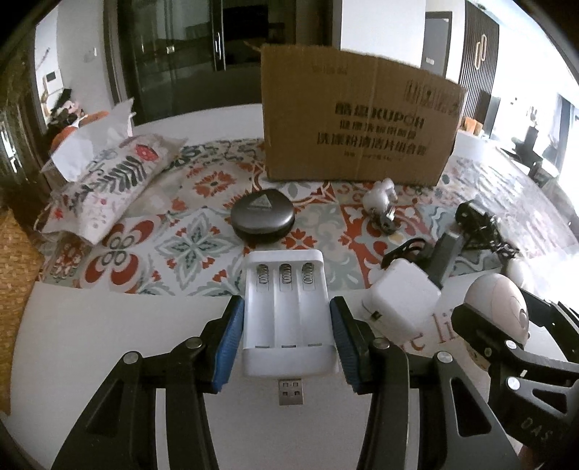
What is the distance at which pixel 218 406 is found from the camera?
0.103 m

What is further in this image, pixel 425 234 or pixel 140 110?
pixel 140 110

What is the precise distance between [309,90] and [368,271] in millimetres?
166

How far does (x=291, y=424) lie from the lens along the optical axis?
9.8 cm

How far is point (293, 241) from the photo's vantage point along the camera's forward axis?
0.189 m

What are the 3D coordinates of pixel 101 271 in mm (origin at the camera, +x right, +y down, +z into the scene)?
(-185, 26, 163)

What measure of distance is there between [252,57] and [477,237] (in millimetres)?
3134

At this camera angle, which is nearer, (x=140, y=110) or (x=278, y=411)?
(x=278, y=411)

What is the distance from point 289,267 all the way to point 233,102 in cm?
64.2

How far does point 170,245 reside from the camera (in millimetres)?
186

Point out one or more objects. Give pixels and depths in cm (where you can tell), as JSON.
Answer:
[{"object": "white battery charger", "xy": [288, 315], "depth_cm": 11.3}, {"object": "bench", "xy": [109, 354]}, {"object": "cardboard box", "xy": [358, 123], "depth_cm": 18.6}]

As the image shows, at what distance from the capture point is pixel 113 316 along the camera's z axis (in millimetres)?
135

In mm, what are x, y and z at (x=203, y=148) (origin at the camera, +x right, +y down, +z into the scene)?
(-138, -161, 326)

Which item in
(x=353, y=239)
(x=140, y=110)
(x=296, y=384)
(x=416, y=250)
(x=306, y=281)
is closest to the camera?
(x=296, y=384)

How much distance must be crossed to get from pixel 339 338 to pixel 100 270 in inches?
8.74

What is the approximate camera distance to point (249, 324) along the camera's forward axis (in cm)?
10.9

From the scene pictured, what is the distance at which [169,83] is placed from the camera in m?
1.089

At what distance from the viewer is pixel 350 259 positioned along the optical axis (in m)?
0.176
